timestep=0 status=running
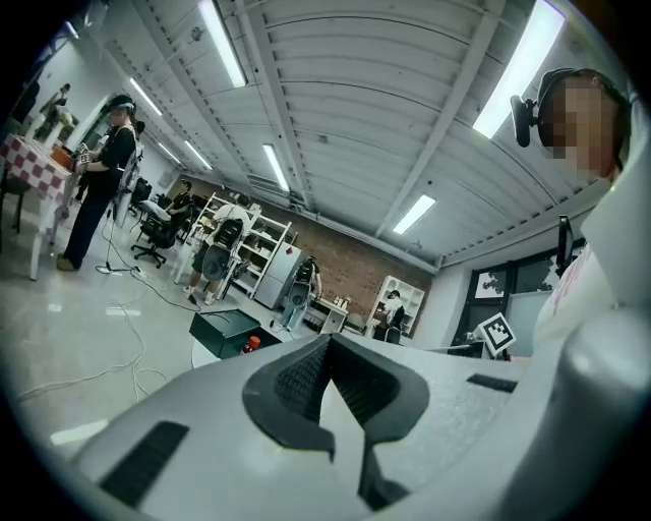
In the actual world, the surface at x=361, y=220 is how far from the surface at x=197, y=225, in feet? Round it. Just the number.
16

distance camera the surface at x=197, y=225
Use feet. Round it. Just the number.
13

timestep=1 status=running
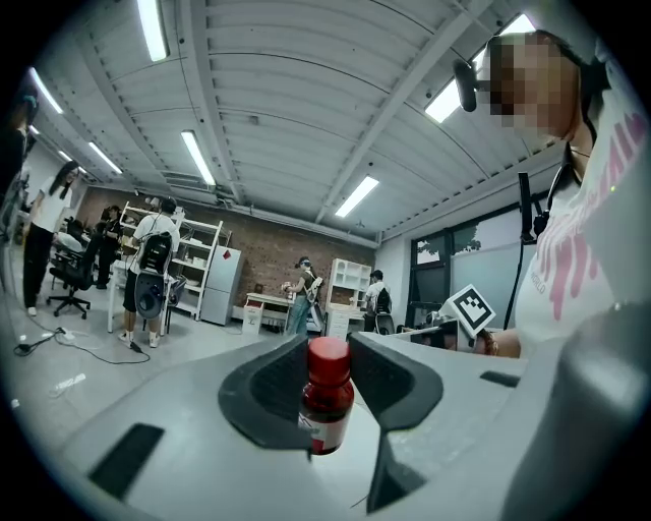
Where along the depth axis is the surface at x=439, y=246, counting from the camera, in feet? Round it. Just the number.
9

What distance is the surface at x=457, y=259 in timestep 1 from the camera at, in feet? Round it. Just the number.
8

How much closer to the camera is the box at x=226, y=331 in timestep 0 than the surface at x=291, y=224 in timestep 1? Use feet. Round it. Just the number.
10

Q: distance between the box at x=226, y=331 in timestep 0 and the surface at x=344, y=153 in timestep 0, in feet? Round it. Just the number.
9

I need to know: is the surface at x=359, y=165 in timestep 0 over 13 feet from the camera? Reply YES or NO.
NO

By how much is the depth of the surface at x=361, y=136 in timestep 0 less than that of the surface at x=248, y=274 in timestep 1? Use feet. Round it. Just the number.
5

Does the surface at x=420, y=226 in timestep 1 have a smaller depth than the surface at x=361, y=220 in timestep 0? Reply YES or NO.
YES

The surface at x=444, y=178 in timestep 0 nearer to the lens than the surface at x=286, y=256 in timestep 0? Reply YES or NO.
YES

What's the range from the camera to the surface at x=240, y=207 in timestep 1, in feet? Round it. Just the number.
11

